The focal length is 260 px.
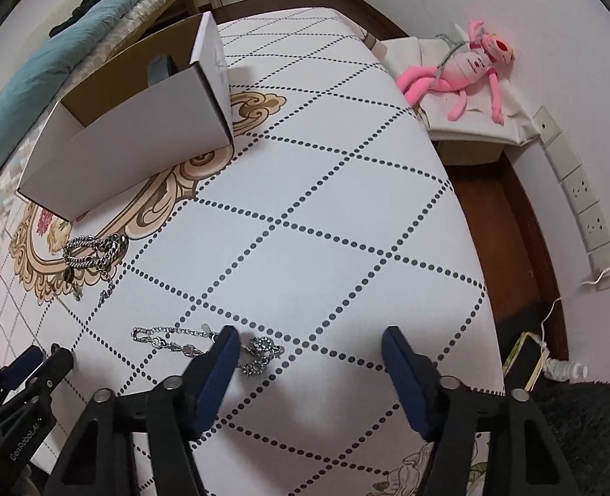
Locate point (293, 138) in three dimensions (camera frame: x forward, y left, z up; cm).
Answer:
(15.8, 0.7, 7.1)

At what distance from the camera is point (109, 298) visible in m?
0.135

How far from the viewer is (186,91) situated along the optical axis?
11.1 centimetres

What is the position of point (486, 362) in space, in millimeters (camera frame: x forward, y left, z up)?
(104, -97, -60)

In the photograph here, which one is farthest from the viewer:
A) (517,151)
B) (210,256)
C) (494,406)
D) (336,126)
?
(517,151)

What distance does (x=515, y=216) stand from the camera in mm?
550

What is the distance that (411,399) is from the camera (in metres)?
0.074

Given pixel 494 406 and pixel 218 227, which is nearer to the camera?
pixel 494 406

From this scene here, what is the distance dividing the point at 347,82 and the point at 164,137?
0.141m

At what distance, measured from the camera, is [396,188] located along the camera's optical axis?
5.49 inches

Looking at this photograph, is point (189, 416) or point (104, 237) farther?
point (104, 237)

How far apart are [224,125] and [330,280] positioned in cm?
11.4

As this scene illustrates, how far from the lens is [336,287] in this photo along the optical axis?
4.94 inches

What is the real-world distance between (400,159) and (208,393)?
0.510ft

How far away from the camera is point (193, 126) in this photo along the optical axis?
136 mm

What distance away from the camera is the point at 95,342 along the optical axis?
0.126 meters

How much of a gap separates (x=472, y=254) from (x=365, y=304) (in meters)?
0.069

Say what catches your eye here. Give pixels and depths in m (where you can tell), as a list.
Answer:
- dark rug (578, 450)
- pink plush toy (464, 69): 0.434 m
- box (135, 133): 0.121 m
- thin jewelled silver bracelet (173, 342)
